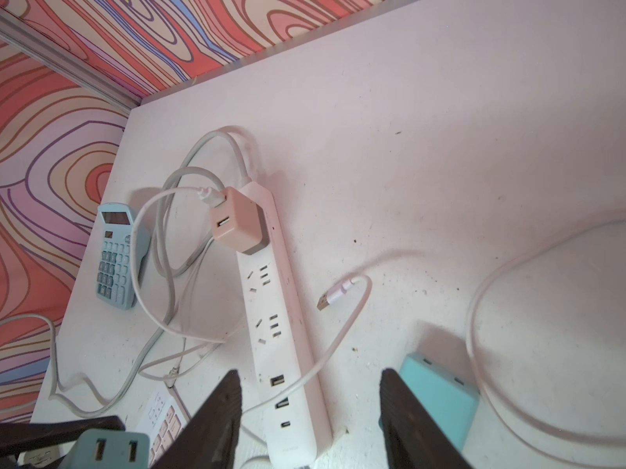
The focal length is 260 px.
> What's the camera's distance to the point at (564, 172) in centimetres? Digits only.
15.7
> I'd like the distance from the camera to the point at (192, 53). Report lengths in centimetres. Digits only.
43.5
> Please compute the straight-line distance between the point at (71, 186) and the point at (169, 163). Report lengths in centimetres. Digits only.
30.4
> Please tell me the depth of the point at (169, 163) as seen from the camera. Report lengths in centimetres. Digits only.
43.8
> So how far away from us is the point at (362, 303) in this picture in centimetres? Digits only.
19.2
